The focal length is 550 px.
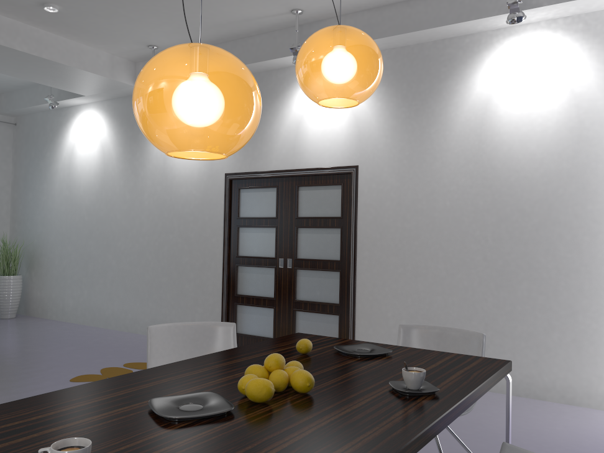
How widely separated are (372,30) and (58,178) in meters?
5.45

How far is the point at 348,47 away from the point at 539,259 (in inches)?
130

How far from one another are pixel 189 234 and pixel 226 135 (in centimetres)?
551

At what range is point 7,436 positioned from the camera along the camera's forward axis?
1390mm

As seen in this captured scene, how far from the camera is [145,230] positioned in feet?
23.8

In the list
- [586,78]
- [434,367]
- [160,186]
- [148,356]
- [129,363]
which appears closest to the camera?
[434,367]

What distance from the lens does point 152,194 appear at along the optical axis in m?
7.20

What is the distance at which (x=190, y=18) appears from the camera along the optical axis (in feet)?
18.2

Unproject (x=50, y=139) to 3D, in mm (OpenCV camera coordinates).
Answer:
(-3872, -1340, 8450)

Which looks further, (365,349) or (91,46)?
(91,46)

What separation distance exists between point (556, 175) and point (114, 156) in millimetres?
5649

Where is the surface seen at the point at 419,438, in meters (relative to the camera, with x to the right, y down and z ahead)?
(0.31, 0.57, 1.48)

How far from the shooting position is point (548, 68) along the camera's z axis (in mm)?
4664

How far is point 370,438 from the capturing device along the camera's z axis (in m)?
1.44

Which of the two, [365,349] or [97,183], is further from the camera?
[97,183]

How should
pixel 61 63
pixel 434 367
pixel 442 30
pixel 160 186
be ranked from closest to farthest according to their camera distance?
pixel 434 367
pixel 442 30
pixel 61 63
pixel 160 186

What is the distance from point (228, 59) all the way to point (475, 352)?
89.8 inches

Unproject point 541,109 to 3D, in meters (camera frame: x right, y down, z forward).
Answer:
(2.03, -0.99, 4.68)

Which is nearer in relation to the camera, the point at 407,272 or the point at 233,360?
the point at 233,360

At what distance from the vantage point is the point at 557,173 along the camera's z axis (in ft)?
15.1

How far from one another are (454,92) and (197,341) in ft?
11.0

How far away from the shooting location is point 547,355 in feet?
15.1

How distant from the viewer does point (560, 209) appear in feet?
15.0
